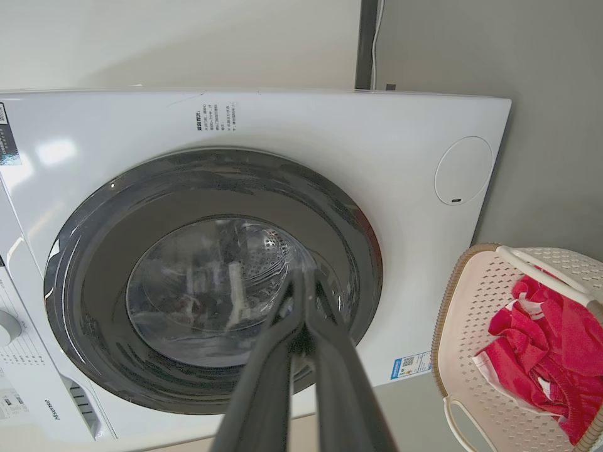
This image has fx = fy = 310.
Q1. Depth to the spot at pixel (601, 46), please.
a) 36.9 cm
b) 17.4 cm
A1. a

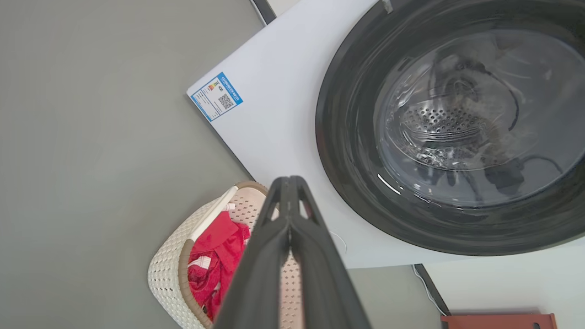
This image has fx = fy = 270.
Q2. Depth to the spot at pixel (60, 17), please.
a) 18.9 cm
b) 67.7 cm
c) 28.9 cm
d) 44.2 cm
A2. d

